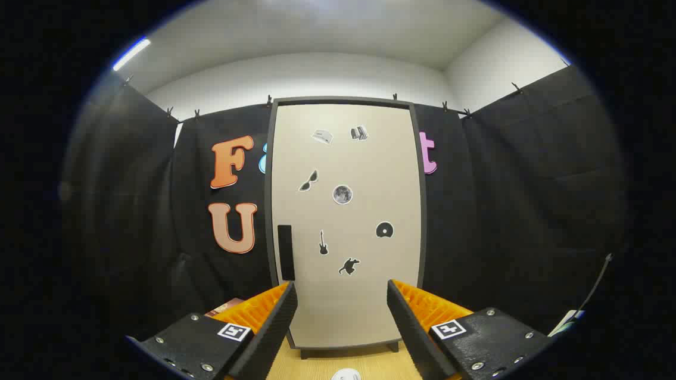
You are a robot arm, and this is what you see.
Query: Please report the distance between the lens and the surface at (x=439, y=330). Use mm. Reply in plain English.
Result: The distance between the lens and the surface at (x=439, y=330) is 57mm.
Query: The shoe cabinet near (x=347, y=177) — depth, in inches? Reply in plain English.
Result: The camera sees the shoe cabinet near (x=347, y=177) at a depth of 17.3in.
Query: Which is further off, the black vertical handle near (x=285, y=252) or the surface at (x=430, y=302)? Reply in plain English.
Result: Between the surface at (x=430, y=302) and the black vertical handle near (x=285, y=252), the one that lies farther from the camera is the black vertical handle near (x=285, y=252).
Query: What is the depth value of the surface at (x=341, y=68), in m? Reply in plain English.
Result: The surface at (x=341, y=68) is at a depth of 1.200m.
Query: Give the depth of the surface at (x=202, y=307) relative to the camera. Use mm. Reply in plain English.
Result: The camera sees the surface at (x=202, y=307) at a depth of 728mm.
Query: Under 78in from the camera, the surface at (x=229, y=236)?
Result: Yep
